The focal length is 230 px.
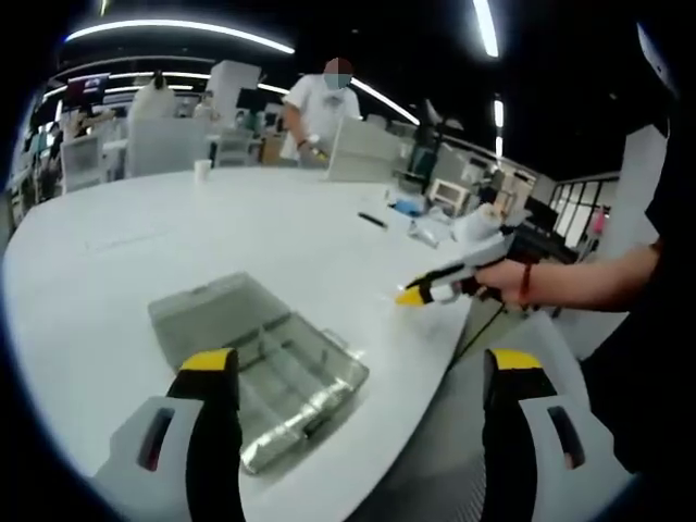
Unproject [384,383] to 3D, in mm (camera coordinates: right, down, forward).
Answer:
(33, 163, 255)

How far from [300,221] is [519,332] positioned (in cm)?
56.7

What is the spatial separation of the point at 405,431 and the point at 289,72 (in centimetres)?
560.2

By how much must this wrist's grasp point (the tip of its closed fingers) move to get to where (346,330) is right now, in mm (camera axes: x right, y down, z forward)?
(-14, 61, 198)

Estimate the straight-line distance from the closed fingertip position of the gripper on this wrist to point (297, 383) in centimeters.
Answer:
15.3

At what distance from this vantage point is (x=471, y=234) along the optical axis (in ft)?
0.92

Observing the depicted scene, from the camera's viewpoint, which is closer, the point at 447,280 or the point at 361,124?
the point at 447,280

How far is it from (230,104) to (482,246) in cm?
527.6

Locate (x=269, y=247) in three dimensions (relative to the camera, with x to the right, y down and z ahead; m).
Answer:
(-0.185, -0.012, 0.459)

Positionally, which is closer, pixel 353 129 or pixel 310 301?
pixel 310 301

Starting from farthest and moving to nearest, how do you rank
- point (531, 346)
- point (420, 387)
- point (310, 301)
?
1. point (310, 301)
2. point (420, 387)
3. point (531, 346)

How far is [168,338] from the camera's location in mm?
176

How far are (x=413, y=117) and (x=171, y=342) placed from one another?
232.76 inches

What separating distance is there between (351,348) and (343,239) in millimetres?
337

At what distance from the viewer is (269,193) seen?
774 millimetres

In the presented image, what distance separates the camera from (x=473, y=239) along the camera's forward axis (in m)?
0.28

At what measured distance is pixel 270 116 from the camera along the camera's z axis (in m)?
3.78

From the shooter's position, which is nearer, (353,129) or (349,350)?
(349,350)

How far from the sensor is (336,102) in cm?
141.1

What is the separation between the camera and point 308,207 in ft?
2.44

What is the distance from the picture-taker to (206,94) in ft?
10.03

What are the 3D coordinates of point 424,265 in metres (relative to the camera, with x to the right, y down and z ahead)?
(0.175, 0.033, 0.586)

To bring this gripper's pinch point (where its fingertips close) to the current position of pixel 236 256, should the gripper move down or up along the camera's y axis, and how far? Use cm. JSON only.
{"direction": "up", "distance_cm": 4.5}

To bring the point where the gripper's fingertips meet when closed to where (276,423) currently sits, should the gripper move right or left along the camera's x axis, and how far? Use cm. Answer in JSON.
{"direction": "left", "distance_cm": 7.7}

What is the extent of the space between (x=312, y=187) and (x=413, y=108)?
5.00m

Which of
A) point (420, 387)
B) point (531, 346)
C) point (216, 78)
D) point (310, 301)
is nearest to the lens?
point (531, 346)

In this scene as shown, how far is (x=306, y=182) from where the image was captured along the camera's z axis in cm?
104.6
